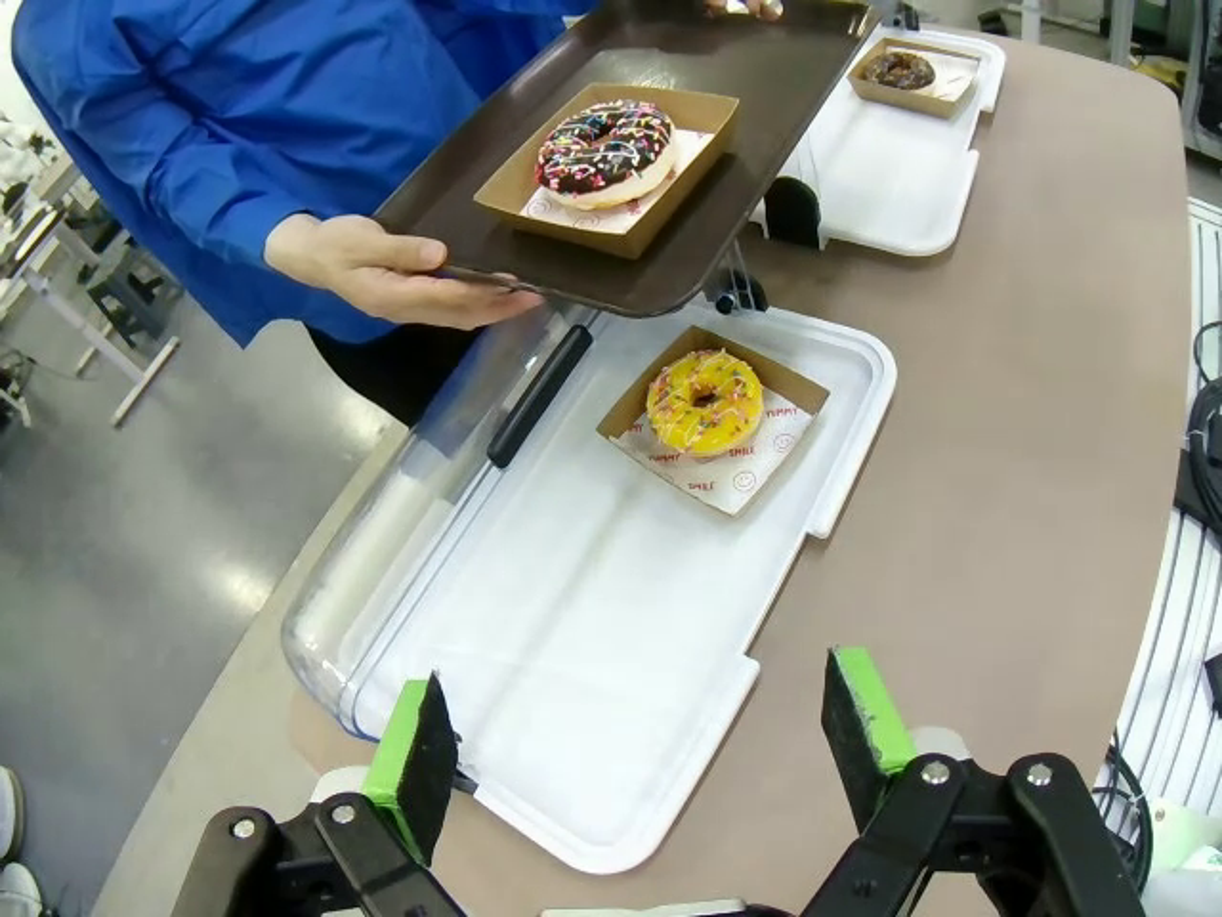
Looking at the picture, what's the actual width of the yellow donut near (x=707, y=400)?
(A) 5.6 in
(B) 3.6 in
B
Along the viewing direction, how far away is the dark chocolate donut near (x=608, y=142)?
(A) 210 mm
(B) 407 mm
B
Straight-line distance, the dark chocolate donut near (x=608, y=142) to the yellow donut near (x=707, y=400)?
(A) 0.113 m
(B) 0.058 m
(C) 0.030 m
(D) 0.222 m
D
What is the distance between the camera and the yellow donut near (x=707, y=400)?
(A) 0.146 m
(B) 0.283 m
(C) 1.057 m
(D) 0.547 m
D
